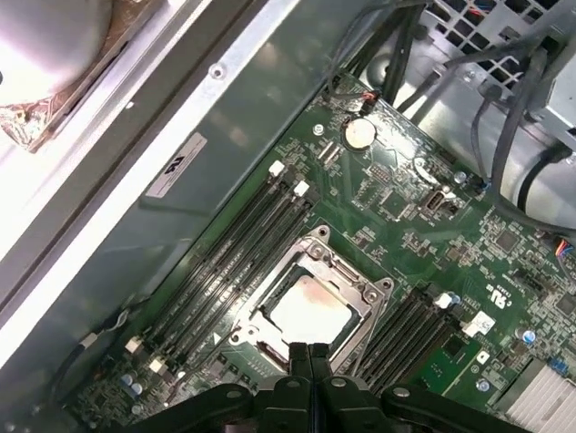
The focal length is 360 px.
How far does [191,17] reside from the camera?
275 millimetres

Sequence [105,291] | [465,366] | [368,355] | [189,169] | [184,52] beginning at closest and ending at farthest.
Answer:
[184,52] < [189,169] < [105,291] < [465,366] < [368,355]

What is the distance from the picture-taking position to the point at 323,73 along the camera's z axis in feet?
0.735

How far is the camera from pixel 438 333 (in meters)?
0.237

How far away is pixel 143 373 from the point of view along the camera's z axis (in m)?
0.246

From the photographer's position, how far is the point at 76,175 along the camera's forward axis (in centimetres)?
9.8

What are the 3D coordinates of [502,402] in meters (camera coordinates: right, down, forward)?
(0.143, 0.124, 0.237)

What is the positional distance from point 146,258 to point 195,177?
0.059m

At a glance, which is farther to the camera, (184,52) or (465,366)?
(465,366)

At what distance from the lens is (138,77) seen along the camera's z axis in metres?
0.275

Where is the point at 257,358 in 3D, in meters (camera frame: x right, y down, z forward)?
(-0.020, 0.096, 0.244)

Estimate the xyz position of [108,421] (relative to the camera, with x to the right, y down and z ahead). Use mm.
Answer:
(-124, 141, 244)

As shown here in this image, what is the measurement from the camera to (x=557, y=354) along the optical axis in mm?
240

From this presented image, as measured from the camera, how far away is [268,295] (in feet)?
0.781

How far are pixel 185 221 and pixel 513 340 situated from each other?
228 mm

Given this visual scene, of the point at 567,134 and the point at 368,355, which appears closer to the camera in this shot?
the point at 567,134

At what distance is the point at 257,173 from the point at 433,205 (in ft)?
0.385

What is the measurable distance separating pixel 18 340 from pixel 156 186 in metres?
0.063

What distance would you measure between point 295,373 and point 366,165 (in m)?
0.157

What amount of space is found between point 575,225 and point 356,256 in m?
0.159

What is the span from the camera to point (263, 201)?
24.5 cm

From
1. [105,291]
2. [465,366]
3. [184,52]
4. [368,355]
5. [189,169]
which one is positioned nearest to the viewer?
[184,52]

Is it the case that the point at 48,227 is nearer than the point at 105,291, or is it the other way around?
the point at 48,227
